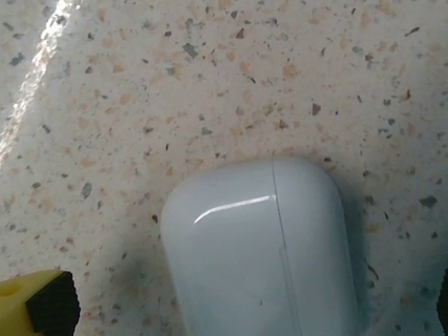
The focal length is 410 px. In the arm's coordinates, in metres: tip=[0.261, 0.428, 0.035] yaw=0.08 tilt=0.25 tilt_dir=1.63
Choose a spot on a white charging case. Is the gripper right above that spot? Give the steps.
White charging case: at (255, 271)
Going straight down, the gripper lands at: (257, 287)
Gap right in the picture: about -0.001 m
Gap up in the picture: about 0.003 m
Picture right, in the arm's axes = (cos(yaw), sin(yaw)) = (cos(0.08), sin(0.08)) = (0.997, 0.080)
Picture up, in the arm's axes = (-sin(yaw), cos(yaw)) = (-0.080, 0.997)
Move = gap right * picture right + gap up * picture up = -0.001 * (0.997, 0.080) + 0.003 * (-0.080, 0.997) = (-0.001, 0.003) m
New position = tip + move = (0.261, 0.428) + (-0.001, 0.003) = (0.260, 0.431) m
Distance to move = sqrt((-0.001)^2 + 0.003^2) = 0.003 m
Lined up (within 0.02 m)? 0.003 < 0.02, so yes
